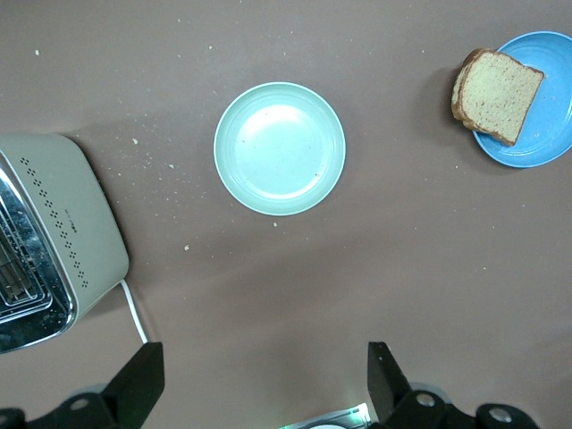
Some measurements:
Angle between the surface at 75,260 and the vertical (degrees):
3
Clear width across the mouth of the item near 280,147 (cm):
18.6
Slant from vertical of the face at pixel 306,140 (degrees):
86
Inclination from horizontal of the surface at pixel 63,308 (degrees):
15
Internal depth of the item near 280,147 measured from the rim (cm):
1.7
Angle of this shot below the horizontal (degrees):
78
